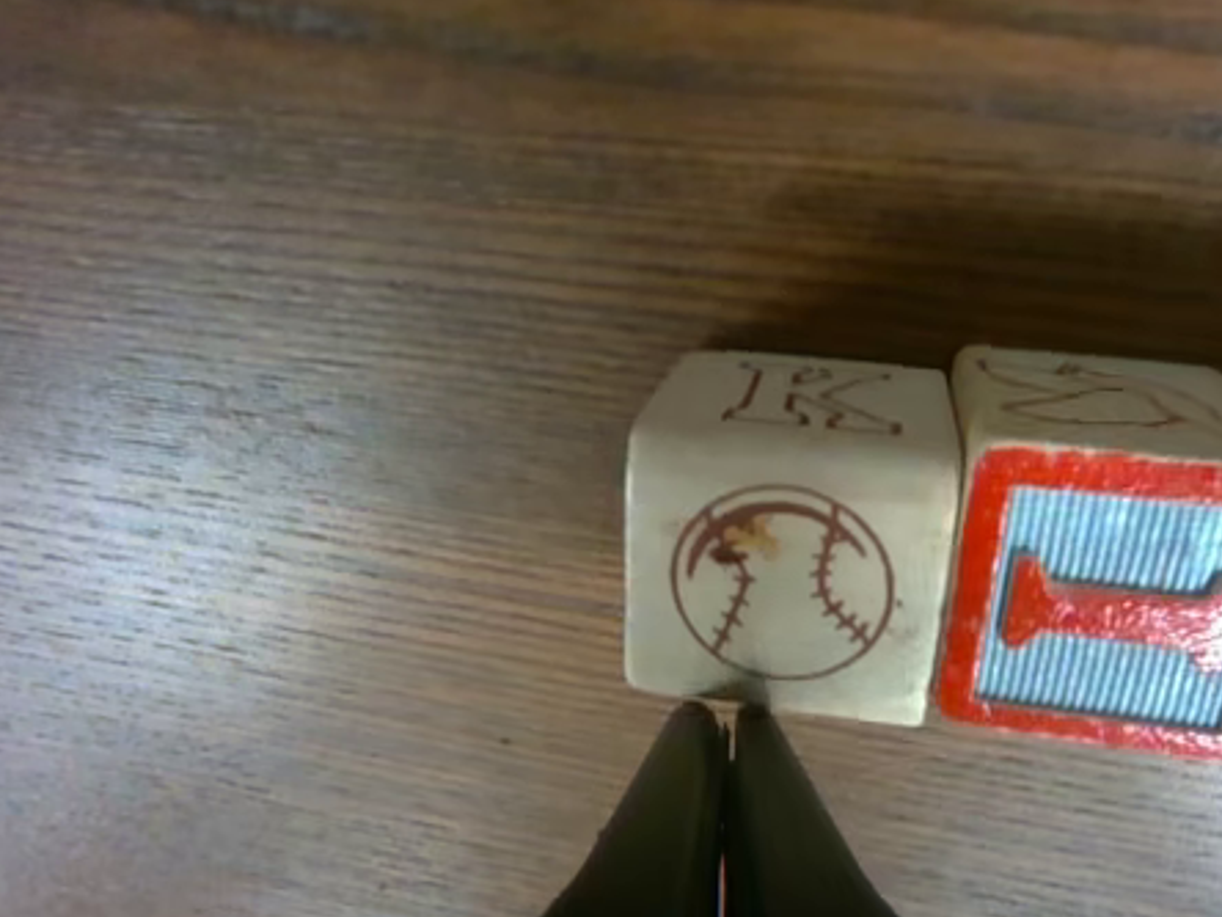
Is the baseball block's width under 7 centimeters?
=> Yes.
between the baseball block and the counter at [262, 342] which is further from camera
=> The counter.
